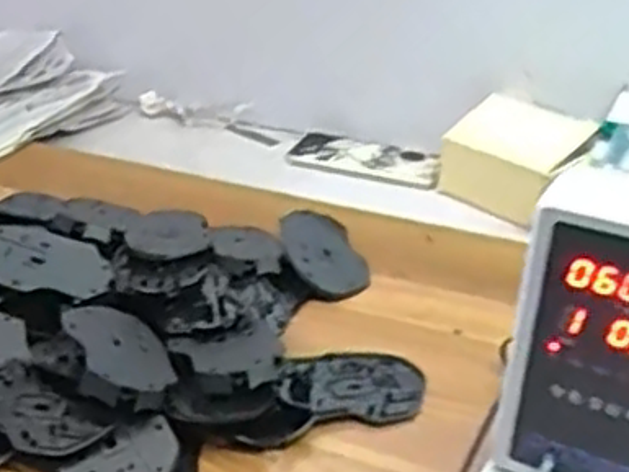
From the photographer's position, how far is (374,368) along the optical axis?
2.345ft

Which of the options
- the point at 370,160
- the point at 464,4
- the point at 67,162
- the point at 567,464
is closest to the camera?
the point at 567,464

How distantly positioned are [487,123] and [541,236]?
0.55 meters

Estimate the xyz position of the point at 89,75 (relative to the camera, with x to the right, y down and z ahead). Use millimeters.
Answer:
(-279, -199, 1173)

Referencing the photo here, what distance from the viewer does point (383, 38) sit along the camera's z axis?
1.51m

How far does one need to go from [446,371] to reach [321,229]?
200 millimetres

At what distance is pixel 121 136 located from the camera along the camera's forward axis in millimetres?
1196

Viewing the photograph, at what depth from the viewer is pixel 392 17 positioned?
1.48 metres

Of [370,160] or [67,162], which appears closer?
[67,162]

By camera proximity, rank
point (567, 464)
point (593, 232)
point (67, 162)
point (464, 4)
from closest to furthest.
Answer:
point (593, 232)
point (567, 464)
point (67, 162)
point (464, 4)

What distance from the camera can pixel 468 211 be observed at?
110.3 centimetres

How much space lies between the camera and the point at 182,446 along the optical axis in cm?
61.5

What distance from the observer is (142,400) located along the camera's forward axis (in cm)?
61.3

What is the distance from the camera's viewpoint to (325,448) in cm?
64.8

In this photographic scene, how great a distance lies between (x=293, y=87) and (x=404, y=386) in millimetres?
917

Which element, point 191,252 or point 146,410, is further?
point 191,252

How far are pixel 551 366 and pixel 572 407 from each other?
26 mm

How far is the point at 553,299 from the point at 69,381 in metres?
0.30

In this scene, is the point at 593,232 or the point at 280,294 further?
the point at 280,294

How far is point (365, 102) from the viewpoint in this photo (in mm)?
1566

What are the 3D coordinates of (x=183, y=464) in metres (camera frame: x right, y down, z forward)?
(-0.083, 0.146, 0.608)

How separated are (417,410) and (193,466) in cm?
16.8

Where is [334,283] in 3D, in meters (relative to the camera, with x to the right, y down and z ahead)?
(0.015, 0.040, 0.820)
